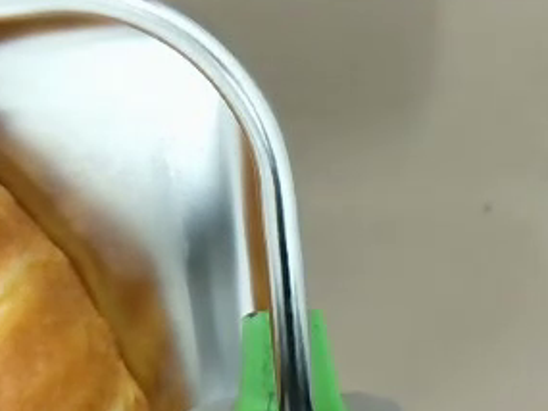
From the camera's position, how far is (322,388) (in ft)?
0.40

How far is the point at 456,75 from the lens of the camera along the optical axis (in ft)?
0.67

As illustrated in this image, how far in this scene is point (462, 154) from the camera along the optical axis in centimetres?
21.5

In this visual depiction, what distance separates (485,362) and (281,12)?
0.469ft

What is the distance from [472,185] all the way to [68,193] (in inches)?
4.87

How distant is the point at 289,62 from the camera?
0.21 metres

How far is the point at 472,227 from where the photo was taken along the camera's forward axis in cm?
22.4

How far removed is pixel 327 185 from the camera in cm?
22.2

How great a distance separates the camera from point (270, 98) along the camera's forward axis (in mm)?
213

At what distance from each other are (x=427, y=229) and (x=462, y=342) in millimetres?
48

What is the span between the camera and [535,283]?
0.23 meters

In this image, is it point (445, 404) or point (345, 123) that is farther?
point (445, 404)

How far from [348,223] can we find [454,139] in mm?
44

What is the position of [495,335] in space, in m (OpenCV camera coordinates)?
(0.079, 0.046, 0.239)

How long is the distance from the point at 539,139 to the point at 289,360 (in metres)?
0.13

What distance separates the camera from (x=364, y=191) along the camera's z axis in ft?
0.73

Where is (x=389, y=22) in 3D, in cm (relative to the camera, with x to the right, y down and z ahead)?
(3.4, -5.4, 20.1)

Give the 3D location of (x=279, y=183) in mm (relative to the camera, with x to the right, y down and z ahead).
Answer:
(1, -4, 124)

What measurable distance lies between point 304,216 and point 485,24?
0.08 m

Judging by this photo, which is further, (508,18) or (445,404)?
(445,404)
